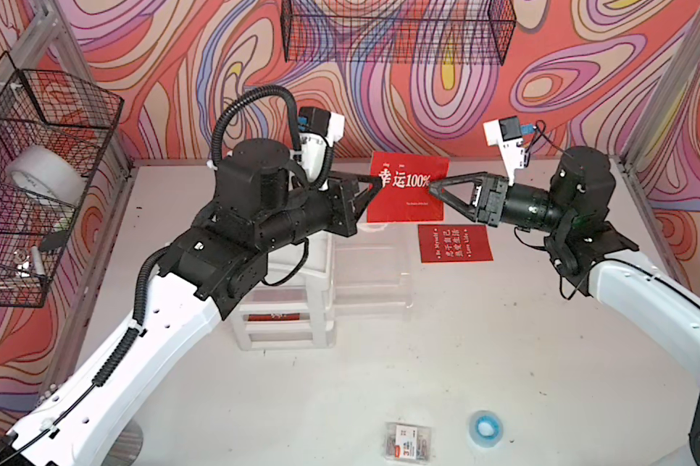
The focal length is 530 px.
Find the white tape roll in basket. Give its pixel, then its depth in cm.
(32, 168), 76.7 cm
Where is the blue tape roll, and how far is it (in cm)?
(487, 428), 85.1 cm
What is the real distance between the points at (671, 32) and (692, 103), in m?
0.146
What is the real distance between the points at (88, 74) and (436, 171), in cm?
75.1
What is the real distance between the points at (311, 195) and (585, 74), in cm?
78.3
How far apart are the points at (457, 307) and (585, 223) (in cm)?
38.4
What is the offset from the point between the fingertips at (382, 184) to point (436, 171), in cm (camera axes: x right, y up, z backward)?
8.2, 2.3, -7.6
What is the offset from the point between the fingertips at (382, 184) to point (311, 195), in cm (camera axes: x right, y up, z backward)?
-8.5, -1.7, 8.3
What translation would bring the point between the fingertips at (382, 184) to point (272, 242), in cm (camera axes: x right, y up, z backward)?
-12.4, -6.8, 11.5
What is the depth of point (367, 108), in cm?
116.9
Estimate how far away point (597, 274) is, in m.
0.610
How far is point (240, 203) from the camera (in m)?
0.512
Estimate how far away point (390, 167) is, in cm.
68.9
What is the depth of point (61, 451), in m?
0.400
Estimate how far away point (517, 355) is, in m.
0.924
